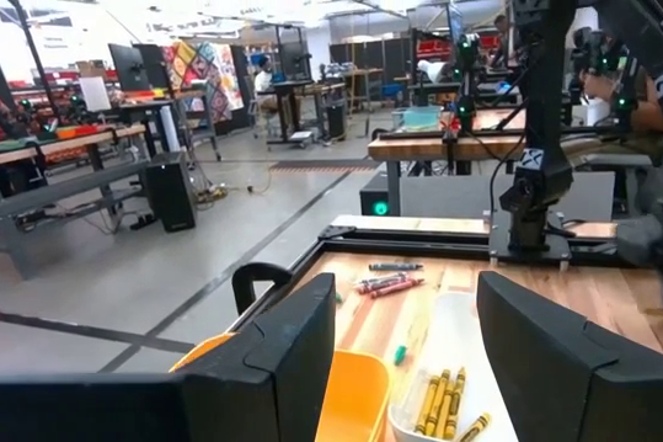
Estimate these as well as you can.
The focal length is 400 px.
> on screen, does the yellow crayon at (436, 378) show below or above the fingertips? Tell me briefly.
The yellow crayon at (436, 378) appears below the fingertips in the image.
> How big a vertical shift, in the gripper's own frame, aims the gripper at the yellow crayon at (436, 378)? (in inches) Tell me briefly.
Roughly 9.8 inches down.
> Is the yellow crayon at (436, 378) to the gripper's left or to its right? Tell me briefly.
The answer is right.
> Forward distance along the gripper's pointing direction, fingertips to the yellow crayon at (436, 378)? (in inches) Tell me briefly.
Looks like 9.9 inches.
